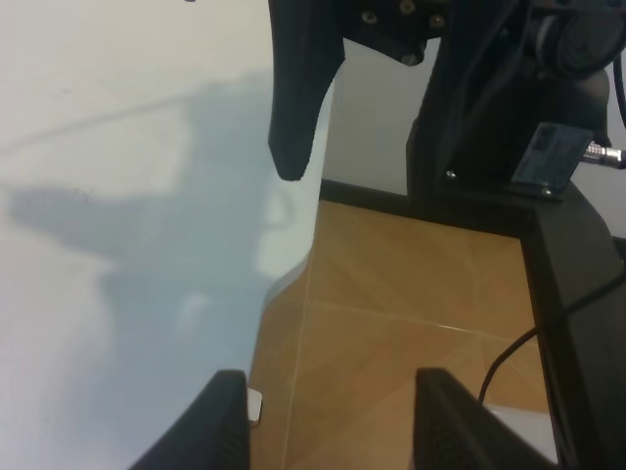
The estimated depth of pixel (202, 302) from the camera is 0.356 m.
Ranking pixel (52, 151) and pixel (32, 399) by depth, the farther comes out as pixel (52, 151).
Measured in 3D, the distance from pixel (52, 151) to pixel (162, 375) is 0.198 m.
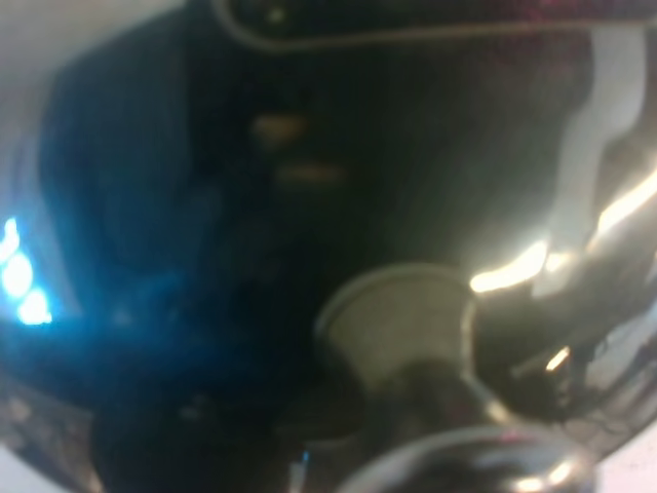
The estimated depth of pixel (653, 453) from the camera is 0.207 m.
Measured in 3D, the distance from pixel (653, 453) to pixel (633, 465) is 0.007 m.
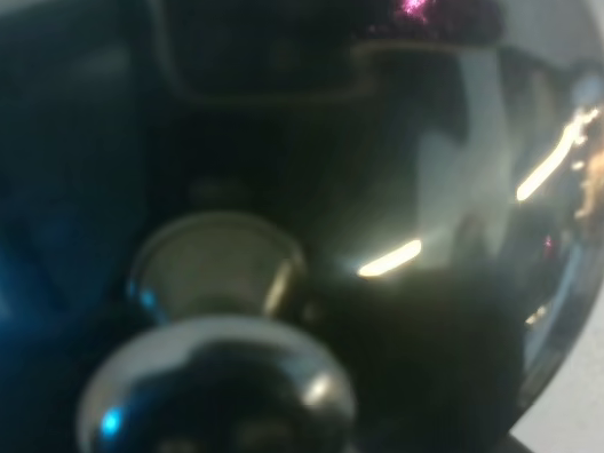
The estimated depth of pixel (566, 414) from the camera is 0.191 m.
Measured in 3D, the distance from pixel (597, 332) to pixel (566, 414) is 0.027 m.
